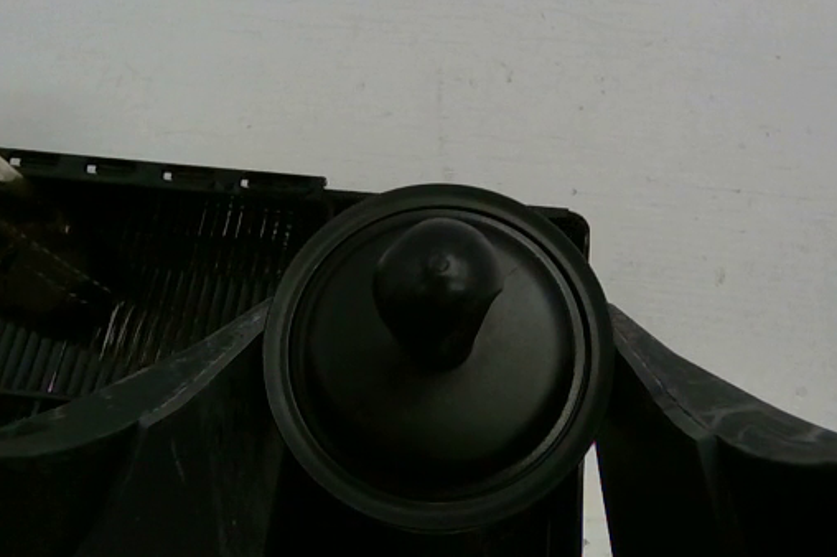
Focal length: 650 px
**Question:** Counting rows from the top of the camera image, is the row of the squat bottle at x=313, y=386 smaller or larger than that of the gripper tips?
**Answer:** Larger

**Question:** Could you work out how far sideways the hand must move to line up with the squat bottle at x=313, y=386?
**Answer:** Left 0.7 inches

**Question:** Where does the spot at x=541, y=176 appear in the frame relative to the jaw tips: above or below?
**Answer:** Above

